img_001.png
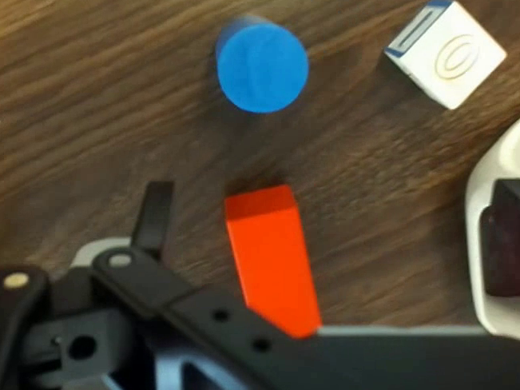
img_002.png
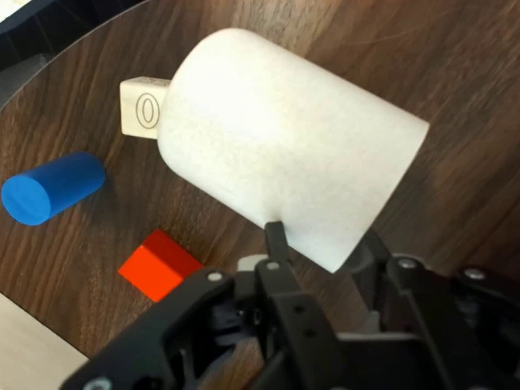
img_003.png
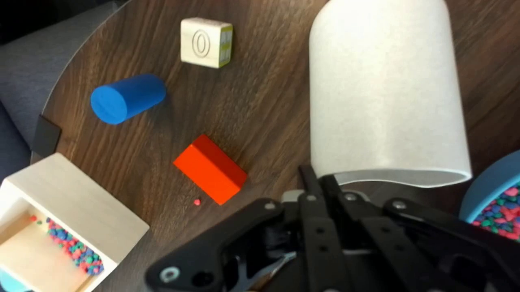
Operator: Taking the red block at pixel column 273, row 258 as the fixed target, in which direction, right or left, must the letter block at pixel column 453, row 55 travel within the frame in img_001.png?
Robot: left
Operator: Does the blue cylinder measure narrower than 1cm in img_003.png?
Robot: nope
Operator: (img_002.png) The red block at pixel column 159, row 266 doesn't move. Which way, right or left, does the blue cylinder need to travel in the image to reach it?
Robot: right
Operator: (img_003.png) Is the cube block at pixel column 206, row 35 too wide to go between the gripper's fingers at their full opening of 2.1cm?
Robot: yep
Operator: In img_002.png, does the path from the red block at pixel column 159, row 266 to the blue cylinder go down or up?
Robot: up
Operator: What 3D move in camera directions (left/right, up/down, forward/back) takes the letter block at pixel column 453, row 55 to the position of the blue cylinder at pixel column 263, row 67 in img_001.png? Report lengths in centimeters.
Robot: 7.5cm to the left / 0.8cm down / 3.2cm back
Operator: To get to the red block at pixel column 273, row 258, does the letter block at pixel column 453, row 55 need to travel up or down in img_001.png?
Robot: down
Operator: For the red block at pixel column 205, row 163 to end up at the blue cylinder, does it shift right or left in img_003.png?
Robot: left
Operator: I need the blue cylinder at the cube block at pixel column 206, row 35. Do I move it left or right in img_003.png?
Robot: right
